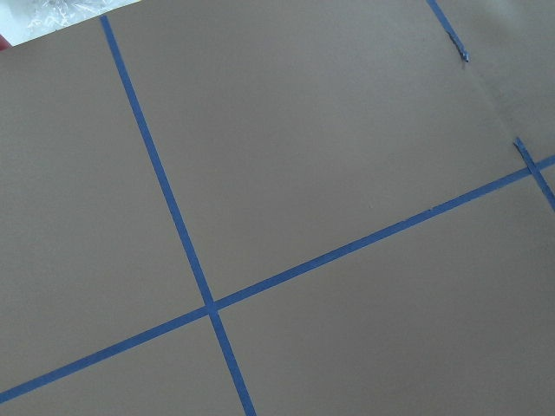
Along the optical axis, pixel x=29, y=24 is offset behind pixel x=499, y=348 by 197 mm.
Along the optical axis, pixel x=3, y=55 is offset behind pixel x=455, y=394 by 95 mm.
From the viewpoint of this photo, pixel x=518, y=118 is 485 mm away.
Relative to the camera, pixel x=169, y=139 sits at a depth of 480 mm.
From the viewpoint of this photo, pixel x=179, y=140 is 480 mm away.
The distance of pixel x=29, y=24 from pixel x=518, y=118 is about 709 mm.
The direct distance between pixel x=455, y=394 and pixel x=499, y=348 works out to 67 mm.
